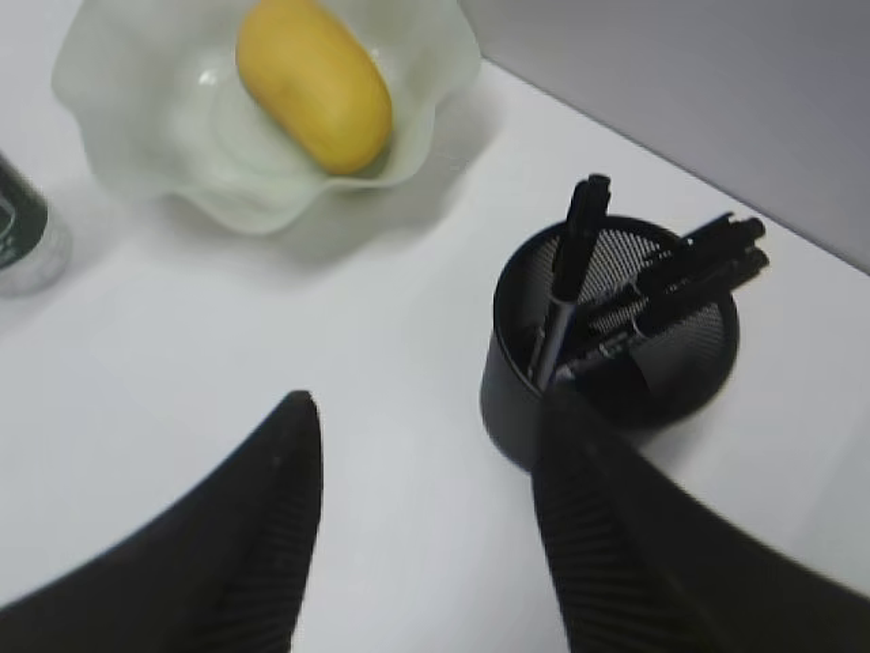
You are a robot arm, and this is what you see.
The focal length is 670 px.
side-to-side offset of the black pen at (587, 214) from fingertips right: 48 millimetres
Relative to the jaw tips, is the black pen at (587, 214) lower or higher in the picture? higher
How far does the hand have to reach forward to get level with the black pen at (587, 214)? 90 millimetres
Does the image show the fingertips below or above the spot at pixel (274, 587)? above
